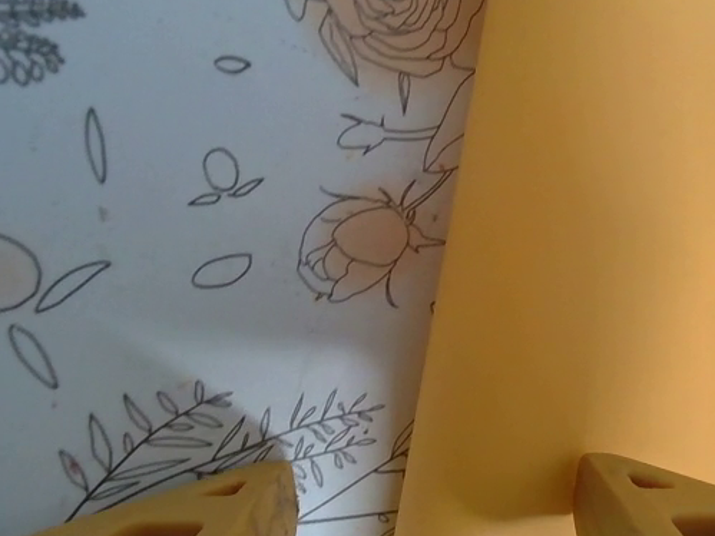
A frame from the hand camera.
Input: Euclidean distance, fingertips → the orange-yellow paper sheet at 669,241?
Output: approx. 5.5 centimeters
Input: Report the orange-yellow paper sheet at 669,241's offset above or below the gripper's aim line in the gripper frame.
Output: up: 3.8 centimeters
